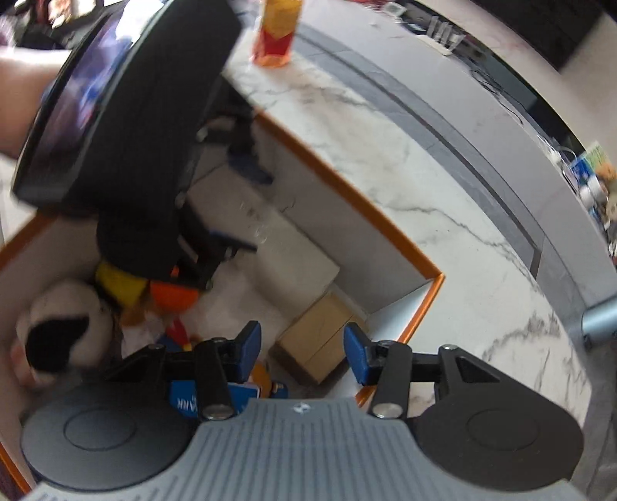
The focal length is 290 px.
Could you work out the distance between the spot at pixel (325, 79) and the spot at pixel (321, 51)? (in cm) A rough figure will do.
around 123 cm

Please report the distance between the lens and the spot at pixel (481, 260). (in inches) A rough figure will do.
around 14 in

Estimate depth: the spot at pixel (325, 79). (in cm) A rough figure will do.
around 45 cm

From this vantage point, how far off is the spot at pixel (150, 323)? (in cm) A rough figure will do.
around 19 cm

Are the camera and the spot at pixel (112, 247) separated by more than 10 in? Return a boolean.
false

